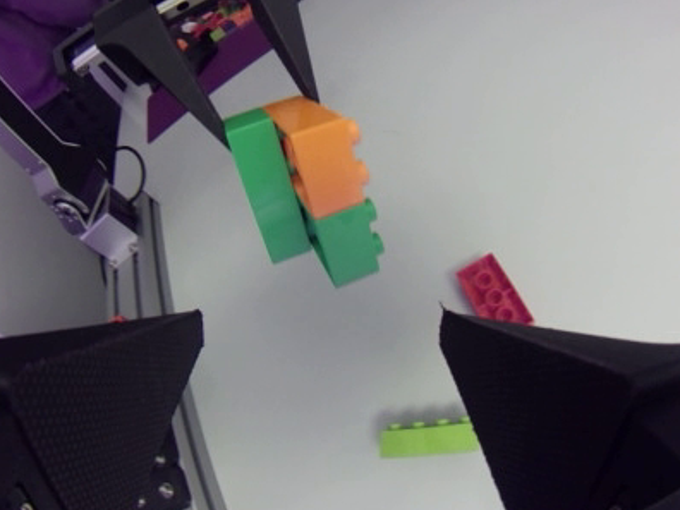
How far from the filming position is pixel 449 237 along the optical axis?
31.9cm

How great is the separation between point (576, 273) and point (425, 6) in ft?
1.568

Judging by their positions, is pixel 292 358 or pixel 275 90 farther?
pixel 275 90

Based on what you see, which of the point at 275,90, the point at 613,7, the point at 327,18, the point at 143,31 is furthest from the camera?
the point at 327,18

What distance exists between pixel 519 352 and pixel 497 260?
234 millimetres

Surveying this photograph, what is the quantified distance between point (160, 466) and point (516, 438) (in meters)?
0.303

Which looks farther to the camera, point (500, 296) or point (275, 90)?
point (275, 90)

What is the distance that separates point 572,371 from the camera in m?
0.057

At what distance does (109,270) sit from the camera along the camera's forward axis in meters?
0.448

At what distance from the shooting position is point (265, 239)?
0.159m

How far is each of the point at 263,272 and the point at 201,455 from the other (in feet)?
0.624

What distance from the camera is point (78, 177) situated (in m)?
0.373

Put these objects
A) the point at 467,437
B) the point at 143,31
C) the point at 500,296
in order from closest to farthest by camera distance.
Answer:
the point at 143,31 < the point at 467,437 < the point at 500,296

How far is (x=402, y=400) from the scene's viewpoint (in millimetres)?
272

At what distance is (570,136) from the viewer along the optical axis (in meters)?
0.308

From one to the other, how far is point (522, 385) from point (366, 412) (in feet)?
0.745

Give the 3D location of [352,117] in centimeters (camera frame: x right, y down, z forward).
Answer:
(1.6, -16.3, 44.6)

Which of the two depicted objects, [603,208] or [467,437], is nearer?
[467,437]

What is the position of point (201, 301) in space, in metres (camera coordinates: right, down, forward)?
(-0.149, 0.052, 0.404)

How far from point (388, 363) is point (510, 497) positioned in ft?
0.731

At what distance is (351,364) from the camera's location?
302 mm

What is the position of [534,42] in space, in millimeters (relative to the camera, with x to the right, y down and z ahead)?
(241, -252, 381)

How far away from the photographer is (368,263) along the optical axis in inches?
6.04
